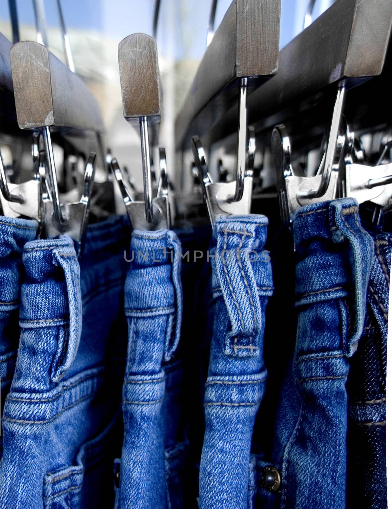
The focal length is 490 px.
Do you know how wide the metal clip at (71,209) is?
2.4 cm.
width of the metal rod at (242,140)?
0.4 cm.
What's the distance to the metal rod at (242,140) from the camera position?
22.7 cm.
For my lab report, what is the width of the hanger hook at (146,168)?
0.3 cm.
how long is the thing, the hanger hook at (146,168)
4.9 cm.
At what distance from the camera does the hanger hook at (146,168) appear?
22.6 cm.
